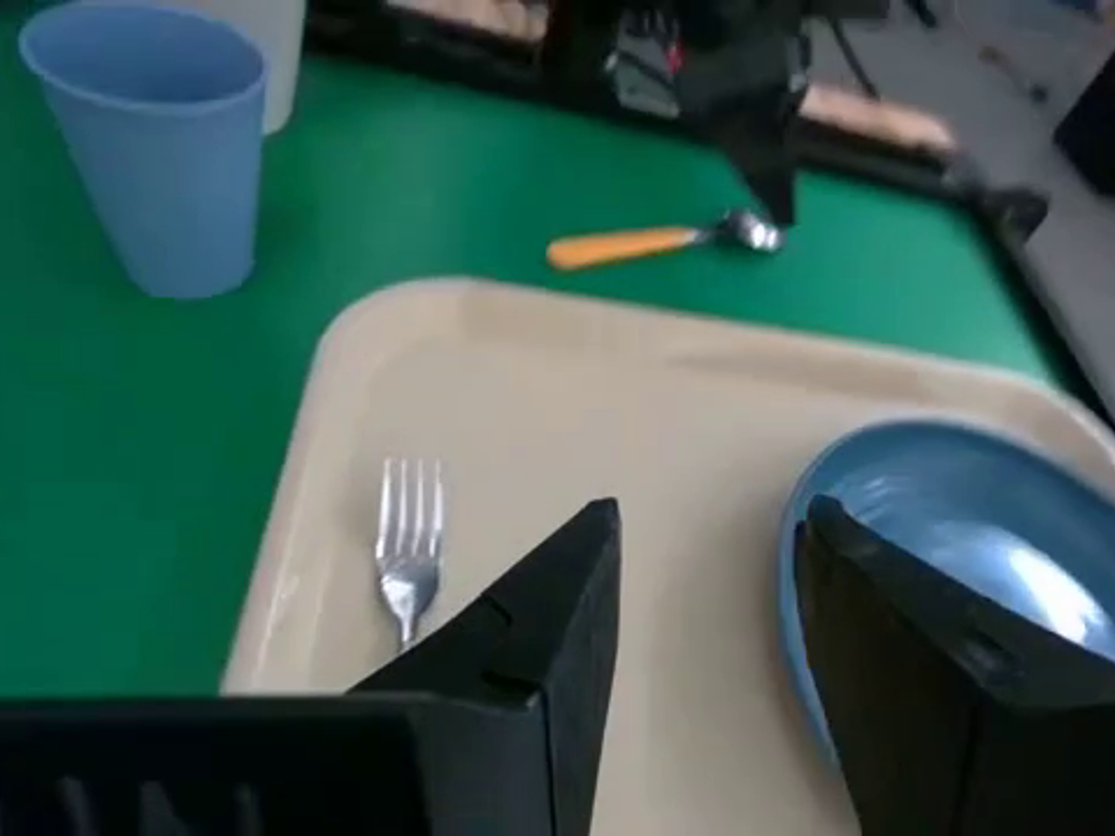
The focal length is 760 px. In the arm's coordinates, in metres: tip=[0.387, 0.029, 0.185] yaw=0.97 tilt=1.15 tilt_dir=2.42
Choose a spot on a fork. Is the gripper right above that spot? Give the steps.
Fork: pixel (405, 539)
Where the gripper would land: below the image
Offset right in the image ≈ -0.064 m
Offset up in the image ≈ 0.113 m
Image right, in the arm's axes = (cos(yaw), sin(yaw)) = (cos(0.97), sin(0.97)) = (0.565, 0.825)
Image up, in the arm's axes = (-sin(yaw), cos(yaw)) = (-0.825, 0.565)
Move = offset right × image right + offset up × image up = -0.064 × (0.565, 0.825) + 0.113 × (-0.825, 0.565) = (-0.129, 0.011) m
Goal = tip + move = (0.387, 0.029) + (-0.129, 0.011) = (0.258, 0.040) m
Distance to move = √((-0.129)² + 0.011²) = 0.129 m
Lined up (within 0.02 m)? 0.129 ≥ 0.02, so no
